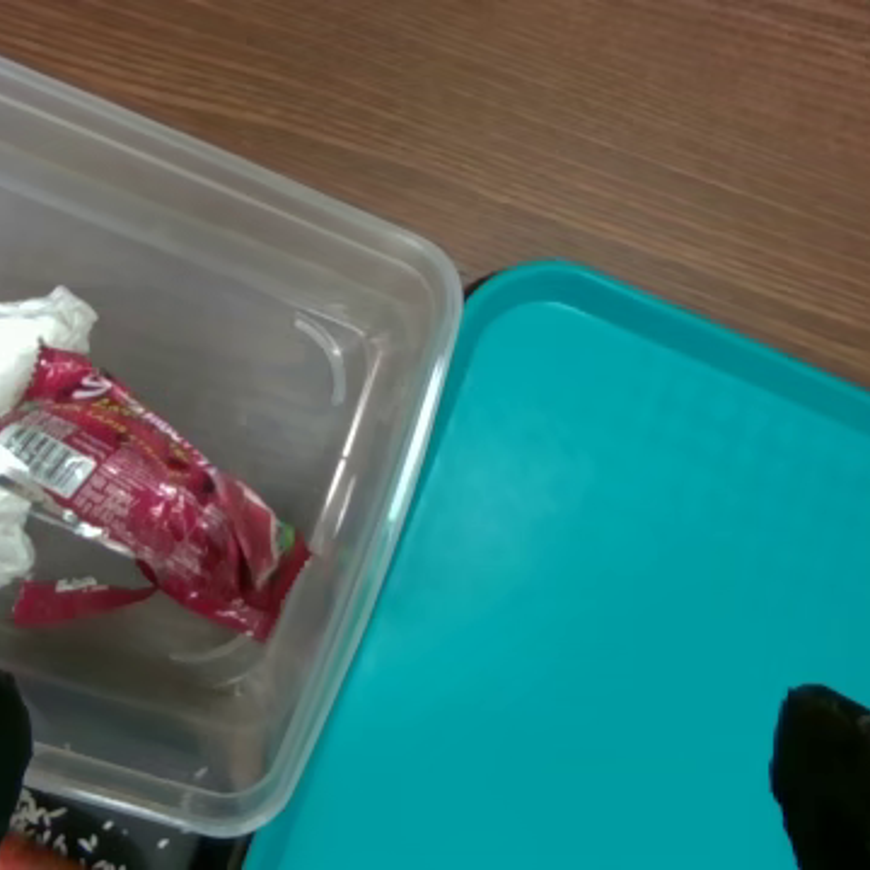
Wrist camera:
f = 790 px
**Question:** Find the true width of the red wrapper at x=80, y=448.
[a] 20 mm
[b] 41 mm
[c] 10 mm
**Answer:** b

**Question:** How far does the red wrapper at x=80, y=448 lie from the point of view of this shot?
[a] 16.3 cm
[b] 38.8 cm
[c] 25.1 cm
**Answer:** c

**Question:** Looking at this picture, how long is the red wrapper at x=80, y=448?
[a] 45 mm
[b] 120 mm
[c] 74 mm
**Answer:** b

